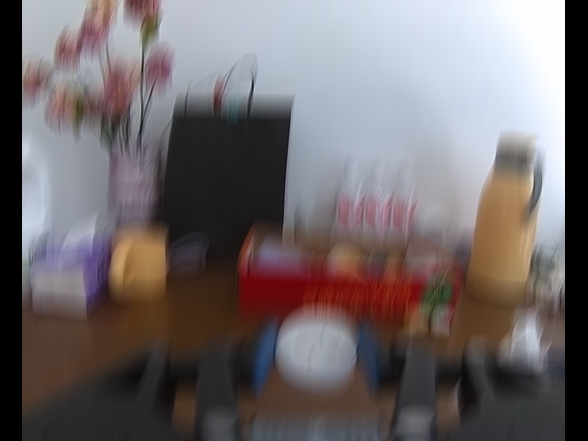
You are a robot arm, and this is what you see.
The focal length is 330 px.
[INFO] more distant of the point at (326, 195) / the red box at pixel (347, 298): The point at (326, 195).
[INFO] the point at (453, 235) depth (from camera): 788 mm.
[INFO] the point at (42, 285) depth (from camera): 372 mm.
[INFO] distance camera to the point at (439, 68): 729 mm.
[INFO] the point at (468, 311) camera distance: 483 mm.
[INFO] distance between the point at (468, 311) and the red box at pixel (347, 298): 223 mm.
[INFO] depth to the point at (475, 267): 625 mm.
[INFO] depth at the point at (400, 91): 739 mm.
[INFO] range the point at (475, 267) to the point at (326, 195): 373 mm.
